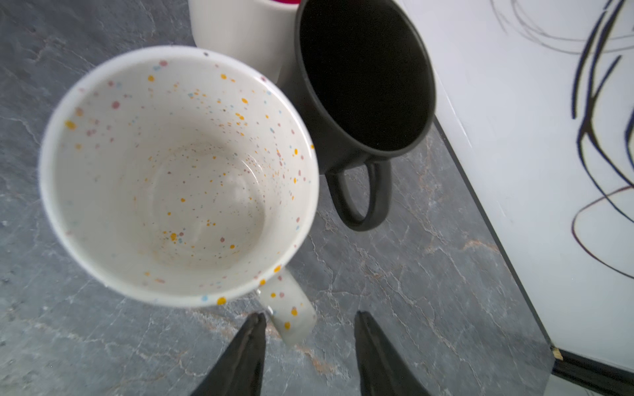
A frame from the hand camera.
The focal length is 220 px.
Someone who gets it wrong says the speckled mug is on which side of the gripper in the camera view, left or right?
right

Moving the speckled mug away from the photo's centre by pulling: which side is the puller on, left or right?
left

